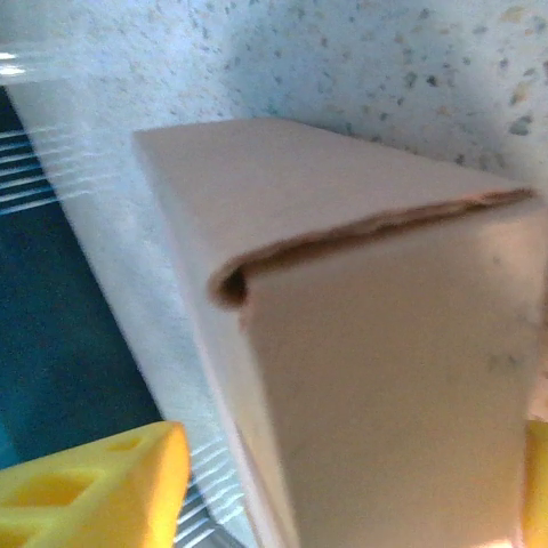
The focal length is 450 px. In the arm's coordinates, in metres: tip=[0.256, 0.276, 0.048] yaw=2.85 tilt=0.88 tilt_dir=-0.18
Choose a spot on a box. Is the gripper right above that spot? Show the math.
Box: at (362, 279)
Going straight down, the gripper lands at: (460, 364)
Offset right in the image ~ 0.012 m (as if seen from straight overhead; perspective puts the point's pixel left of the landing spot)
Offset up in the image ~ 0.048 m
Image right, in the arm's axes = (cos(yaw), sin(yaw)) = (cos(2.85), sin(2.85)) = (-0.958, 0.287)
Image up, in the arm's axes = (-sin(yaw), cos(yaw)) = (-0.287, -0.958)
Move = offset right * image right + offset up * image up = 0.012 * (-0.958, 0.287) + 0.048 * (-0.287, -0.958) = (-0.025, -0.043) m
Goal = tip + move = (0.256, 0.276) + (-0.025, -0.043) = (0.231, 0.233) m
Distance to move = sqrt((-0.025)**2 + (-0.043)**2) = 0.050 m
Lined up (within 0.02 m)? 0.050 >= 0.02, so no
